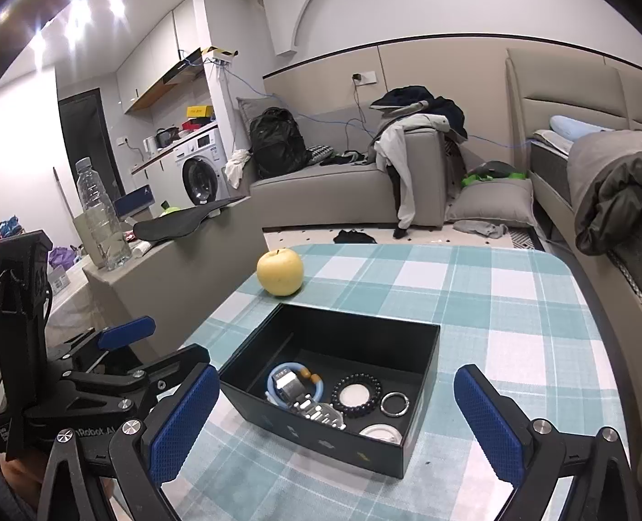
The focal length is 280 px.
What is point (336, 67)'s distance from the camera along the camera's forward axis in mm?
1732

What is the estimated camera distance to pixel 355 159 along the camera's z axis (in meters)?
1.54

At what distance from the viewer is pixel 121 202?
1.27 m

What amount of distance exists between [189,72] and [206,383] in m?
3.02

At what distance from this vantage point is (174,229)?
47.2 centimetres

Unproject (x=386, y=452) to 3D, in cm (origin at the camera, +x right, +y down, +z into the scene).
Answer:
(4.1, 12.3, 14.7)

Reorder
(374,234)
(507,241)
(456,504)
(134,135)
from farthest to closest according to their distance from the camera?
(134,135), (374,234), (507,241), (456,504)

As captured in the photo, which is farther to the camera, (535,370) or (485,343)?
(485,343)

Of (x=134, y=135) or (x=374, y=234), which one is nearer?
(x=374, y=234)

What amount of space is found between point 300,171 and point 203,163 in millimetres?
913

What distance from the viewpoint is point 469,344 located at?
0.905ft

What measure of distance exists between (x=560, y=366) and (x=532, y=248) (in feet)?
3.51

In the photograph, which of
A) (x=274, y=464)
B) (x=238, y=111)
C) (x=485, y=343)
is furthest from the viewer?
(x=238, y=111)

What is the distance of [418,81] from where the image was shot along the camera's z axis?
1.55 metres

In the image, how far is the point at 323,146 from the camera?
6.203 feet

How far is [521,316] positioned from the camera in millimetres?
285

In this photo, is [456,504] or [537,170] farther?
[537,170]

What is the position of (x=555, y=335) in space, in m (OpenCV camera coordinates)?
(0.280, 0.084, 0.239)

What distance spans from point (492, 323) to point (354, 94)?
77.75 inches

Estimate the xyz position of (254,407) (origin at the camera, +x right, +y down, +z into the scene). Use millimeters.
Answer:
(-58, 123, 210)

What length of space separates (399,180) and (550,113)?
3.747 feet

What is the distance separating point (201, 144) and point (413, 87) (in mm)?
1599

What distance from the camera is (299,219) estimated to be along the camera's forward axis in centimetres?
168.0
